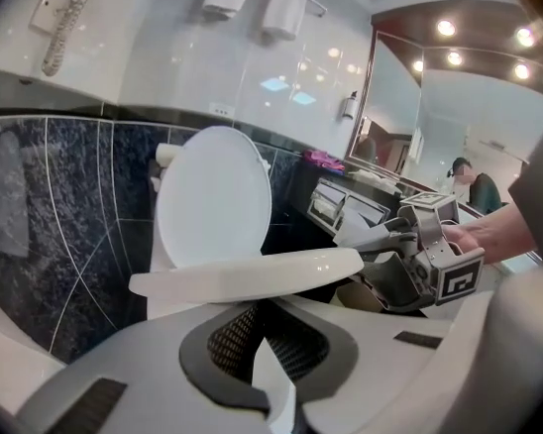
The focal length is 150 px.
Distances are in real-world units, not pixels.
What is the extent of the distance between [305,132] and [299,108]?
119 mm

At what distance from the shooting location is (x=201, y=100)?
0.440 metres

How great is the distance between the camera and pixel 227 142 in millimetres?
397

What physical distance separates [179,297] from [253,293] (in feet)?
0.159

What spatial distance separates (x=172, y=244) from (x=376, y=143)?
117.1cm

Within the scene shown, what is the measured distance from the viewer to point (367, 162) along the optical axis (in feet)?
2.722

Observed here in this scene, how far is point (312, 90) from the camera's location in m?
0.590

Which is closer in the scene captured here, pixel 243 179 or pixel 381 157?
pixel 243 179

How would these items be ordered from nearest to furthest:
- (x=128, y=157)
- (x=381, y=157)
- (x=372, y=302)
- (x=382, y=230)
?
(x=382, y=230) < (x=128, y=157) < (x=372, y=302) < (x=381, y=157)

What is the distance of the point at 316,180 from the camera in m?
0.628

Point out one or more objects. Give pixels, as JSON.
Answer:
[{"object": "seat", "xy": [245, 274]}]

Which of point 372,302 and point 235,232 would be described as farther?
point 372,302

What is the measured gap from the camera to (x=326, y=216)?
57.9 centimetres

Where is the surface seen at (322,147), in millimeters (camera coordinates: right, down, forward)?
(285, -385, 767)

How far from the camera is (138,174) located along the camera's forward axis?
453mm

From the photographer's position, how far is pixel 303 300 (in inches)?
3.72

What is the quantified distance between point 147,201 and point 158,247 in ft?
0.713

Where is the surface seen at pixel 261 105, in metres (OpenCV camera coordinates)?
(-0.038, -0.467, 0.541)
